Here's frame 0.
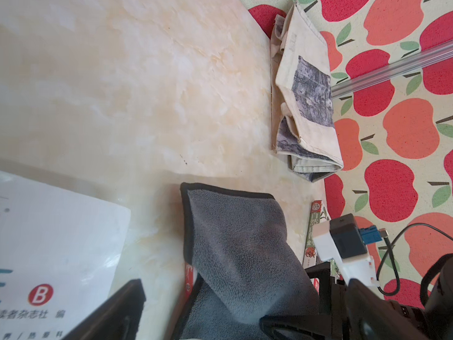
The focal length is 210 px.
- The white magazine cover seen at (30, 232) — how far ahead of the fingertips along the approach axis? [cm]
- 3.5 centimeters
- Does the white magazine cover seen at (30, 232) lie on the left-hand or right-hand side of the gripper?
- left
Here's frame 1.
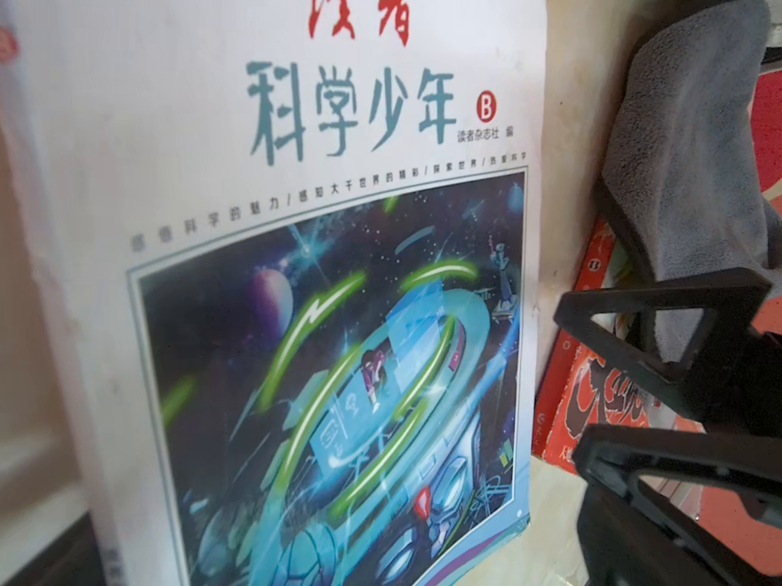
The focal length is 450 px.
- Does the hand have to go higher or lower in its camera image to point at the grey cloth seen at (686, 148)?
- up
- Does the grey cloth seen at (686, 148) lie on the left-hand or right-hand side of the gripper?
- right
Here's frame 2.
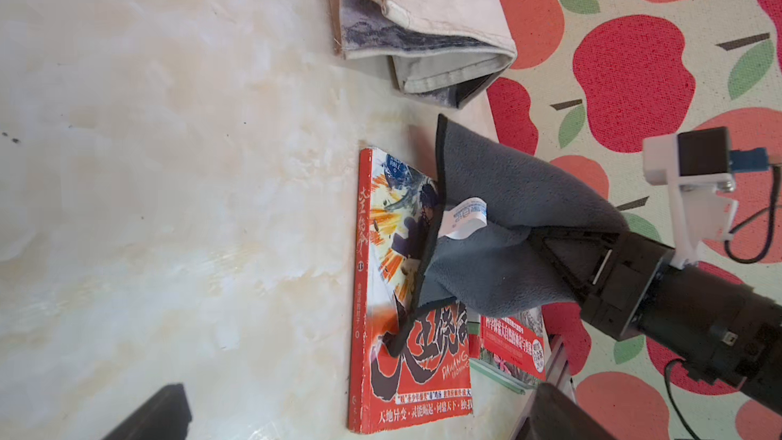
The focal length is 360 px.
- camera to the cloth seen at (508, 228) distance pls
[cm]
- 32.9 centimeters
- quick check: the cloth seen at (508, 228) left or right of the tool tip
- right
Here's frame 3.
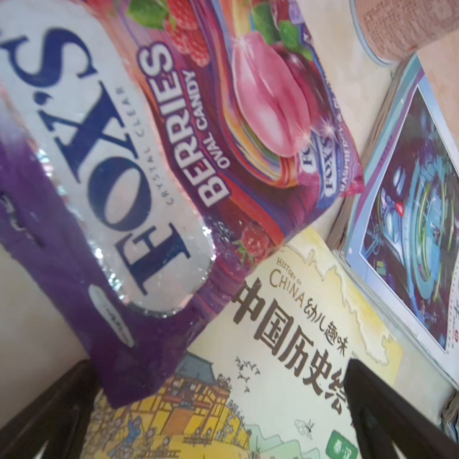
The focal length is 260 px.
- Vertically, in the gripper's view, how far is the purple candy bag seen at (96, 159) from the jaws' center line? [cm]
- up by 7.0 centimeters
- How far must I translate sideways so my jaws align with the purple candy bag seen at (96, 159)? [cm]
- left by 3.7 centimeters
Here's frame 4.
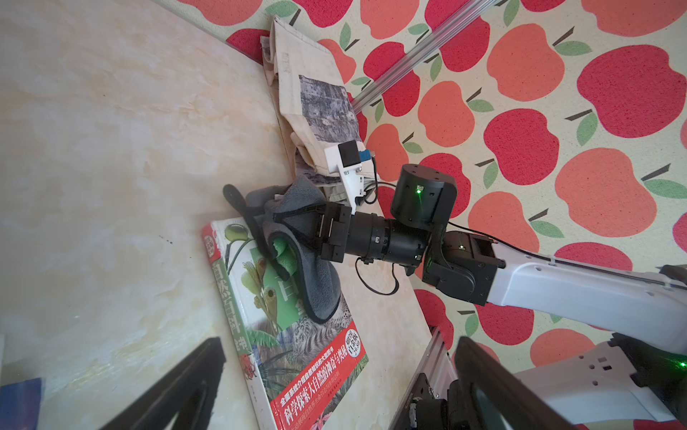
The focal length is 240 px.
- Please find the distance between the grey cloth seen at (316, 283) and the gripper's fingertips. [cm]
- 22.2 centimeters
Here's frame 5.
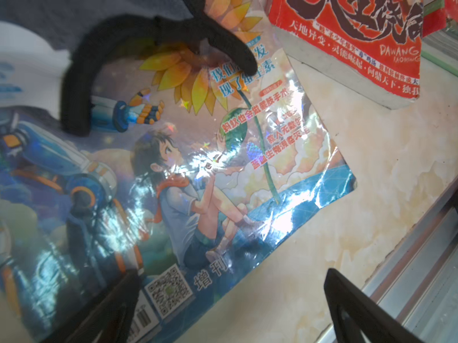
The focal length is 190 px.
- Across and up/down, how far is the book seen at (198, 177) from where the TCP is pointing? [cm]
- left by 1.9 centimeters, up by 3.4 centimeters
